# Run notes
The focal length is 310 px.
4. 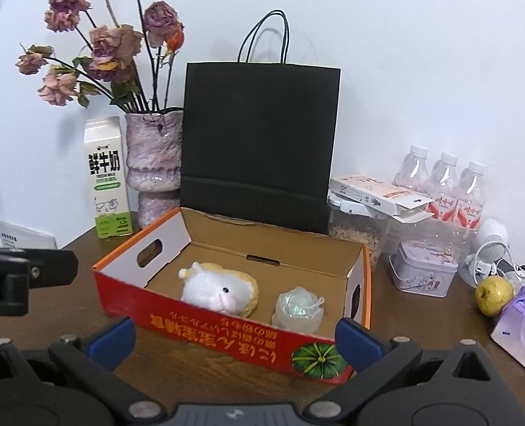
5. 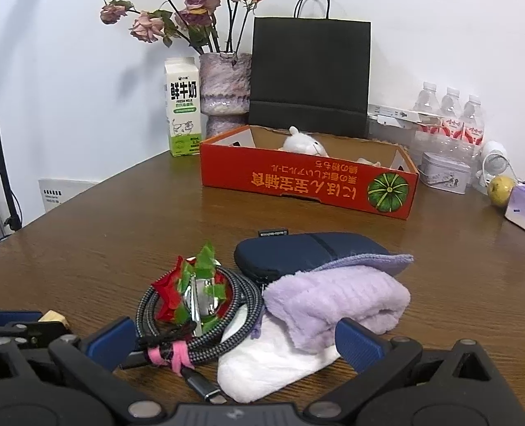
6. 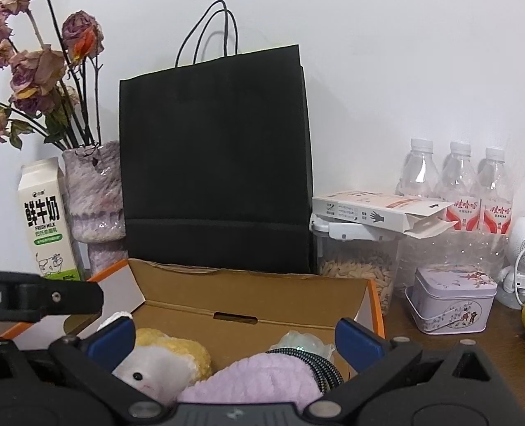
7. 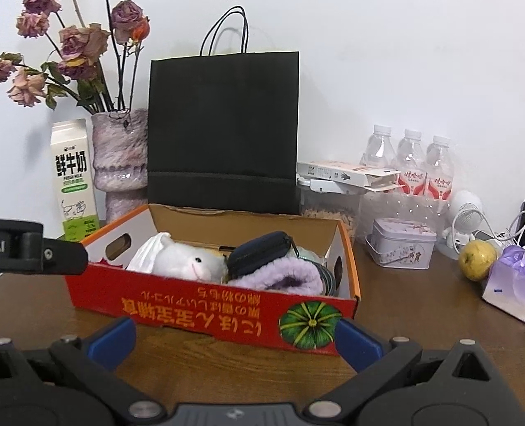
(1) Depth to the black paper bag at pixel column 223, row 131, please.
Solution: 18.5 inches
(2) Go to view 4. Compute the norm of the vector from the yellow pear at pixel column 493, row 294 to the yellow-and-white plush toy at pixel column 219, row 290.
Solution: 17.1 inches
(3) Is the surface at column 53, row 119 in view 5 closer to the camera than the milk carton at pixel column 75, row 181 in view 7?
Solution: nope
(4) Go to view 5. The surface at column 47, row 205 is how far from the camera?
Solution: 43.9 inches
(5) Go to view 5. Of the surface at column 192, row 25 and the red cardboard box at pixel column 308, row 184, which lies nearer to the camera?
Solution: the red cardboard box at pixel column 308, row 184
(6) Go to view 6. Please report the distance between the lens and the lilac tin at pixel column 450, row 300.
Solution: 11.7 inches
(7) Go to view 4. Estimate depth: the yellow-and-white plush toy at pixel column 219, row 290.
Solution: 11.8 inches
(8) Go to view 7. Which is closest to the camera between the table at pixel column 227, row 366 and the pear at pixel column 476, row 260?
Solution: the table
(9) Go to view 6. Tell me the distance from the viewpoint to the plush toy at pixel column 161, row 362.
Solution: 7.1 inches
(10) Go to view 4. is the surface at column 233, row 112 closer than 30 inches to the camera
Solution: yep
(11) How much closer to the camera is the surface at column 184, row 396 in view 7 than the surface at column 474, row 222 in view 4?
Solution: 10.0 inches
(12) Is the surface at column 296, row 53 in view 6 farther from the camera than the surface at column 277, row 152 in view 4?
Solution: nope
